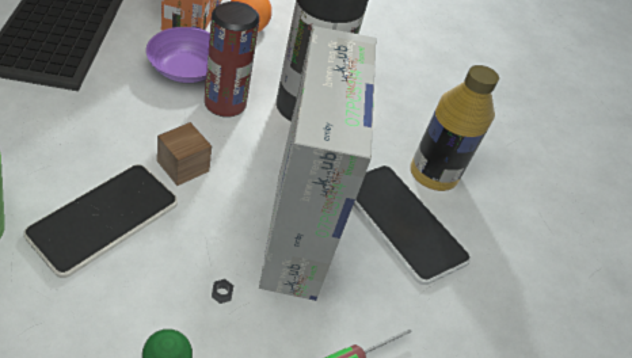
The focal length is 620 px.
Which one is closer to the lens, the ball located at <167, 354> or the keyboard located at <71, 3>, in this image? the ball
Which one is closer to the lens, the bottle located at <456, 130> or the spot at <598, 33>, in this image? the bottle located at <456, 130>
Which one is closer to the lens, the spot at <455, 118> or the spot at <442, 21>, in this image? the spot at <455, 118>
